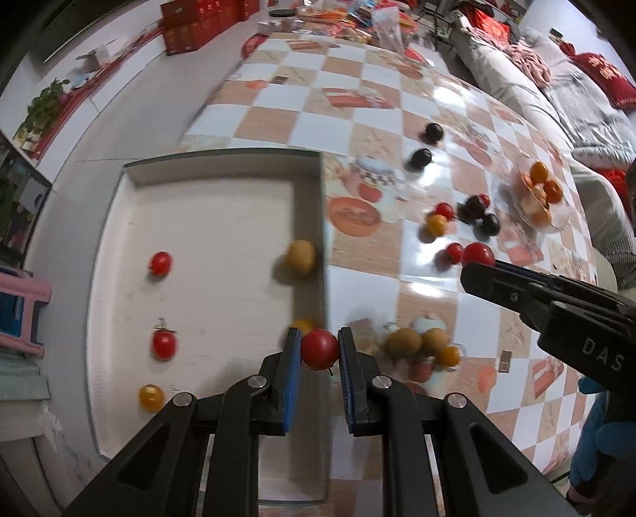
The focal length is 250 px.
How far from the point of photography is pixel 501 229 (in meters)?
0.245

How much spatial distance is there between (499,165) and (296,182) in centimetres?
31.6

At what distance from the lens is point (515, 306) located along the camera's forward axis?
0.307ft

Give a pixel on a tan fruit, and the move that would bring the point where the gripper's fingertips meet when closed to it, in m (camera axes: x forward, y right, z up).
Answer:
(300, 257), offset (0.049, -0.015, 0.045)

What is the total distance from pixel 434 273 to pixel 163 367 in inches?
10.11

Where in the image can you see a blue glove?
(600,423)

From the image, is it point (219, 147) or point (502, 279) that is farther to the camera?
point (219, 147)

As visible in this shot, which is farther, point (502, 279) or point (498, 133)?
point (498, 133)

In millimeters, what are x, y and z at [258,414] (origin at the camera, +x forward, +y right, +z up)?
(67, -20, -46)

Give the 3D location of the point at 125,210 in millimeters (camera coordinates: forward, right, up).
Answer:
(191, -204, 64)

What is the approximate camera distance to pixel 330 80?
283 mm

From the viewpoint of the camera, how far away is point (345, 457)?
165 mm

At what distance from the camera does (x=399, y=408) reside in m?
0.064

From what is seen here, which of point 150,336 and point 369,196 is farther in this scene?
point 369,196

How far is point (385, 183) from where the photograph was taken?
23.8cm

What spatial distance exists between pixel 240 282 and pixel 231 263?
0.018 meters

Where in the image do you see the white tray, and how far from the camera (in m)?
(223, 207), 0.207 m

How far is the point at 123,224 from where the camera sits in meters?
0.188

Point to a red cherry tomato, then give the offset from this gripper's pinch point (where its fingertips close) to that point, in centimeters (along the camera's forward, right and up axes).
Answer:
(318, 349), offset (-2.2, -0.1, -0.1)

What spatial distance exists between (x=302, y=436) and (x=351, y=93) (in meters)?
0.402

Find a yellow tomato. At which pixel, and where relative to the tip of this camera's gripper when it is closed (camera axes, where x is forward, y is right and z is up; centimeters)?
[417, 344], offset (4.7, 7.7, -2.2)

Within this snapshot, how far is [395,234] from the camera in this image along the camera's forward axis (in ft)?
0.732
